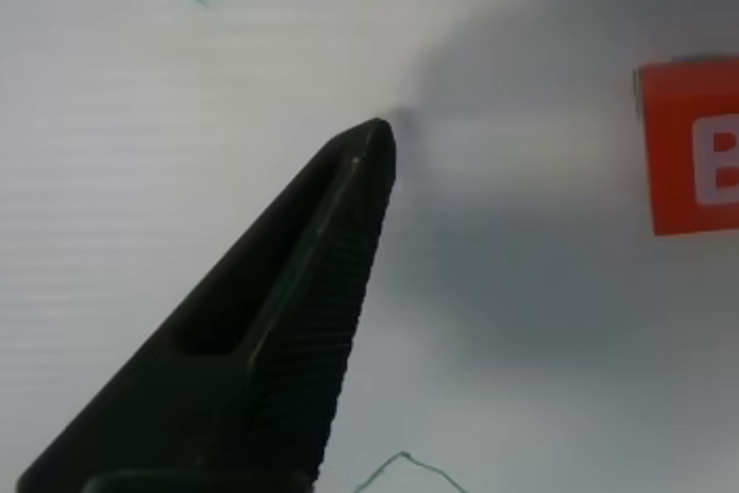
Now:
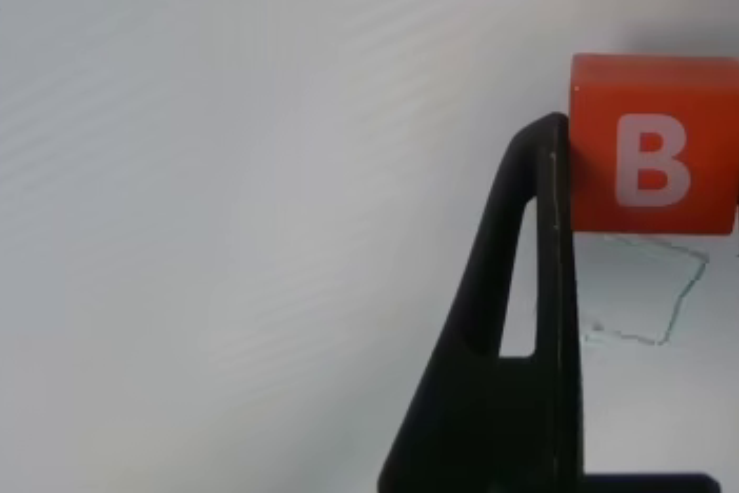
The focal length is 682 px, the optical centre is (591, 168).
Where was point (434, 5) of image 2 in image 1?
hidden
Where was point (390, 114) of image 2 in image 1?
hidden
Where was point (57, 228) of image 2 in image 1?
out of view
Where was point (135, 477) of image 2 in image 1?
out of view
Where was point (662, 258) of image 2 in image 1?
out of view
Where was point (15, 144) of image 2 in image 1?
out of view
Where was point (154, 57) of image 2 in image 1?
out of view
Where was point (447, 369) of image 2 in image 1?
on the gripper
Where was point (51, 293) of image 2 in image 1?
out of view
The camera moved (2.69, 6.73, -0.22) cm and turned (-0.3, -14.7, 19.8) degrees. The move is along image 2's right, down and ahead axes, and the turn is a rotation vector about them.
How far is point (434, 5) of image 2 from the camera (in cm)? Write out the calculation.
Match in image 1: hidden, so can't triangulate
Estimated depth ≈ 15.8 cm
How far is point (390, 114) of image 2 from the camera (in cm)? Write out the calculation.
Match in image 1: hidden, so can't triangulate
Estimated depth ≈ 17.3 cm
